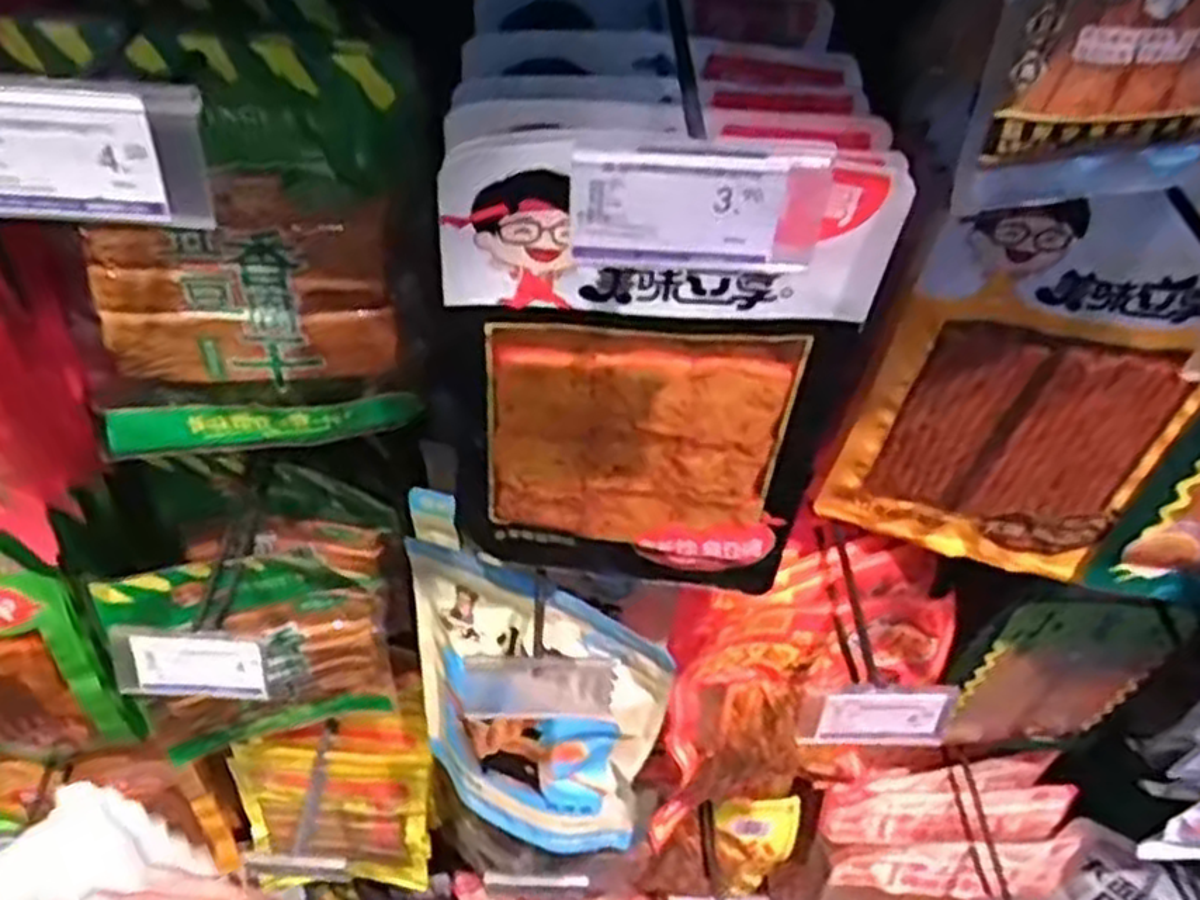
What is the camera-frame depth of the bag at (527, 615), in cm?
67.5
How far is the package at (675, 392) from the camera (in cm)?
45.9
